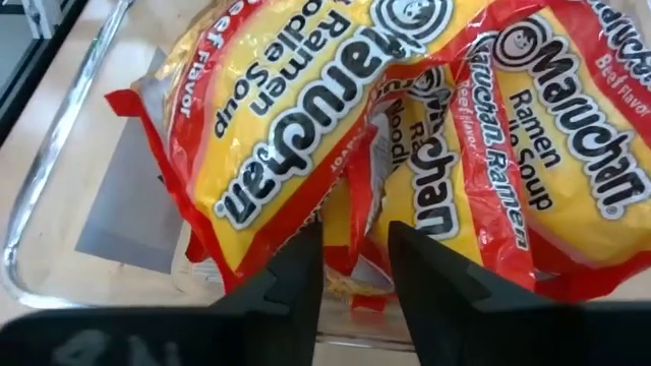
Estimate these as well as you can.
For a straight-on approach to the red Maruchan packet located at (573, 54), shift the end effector 87mm right and 58mm up.
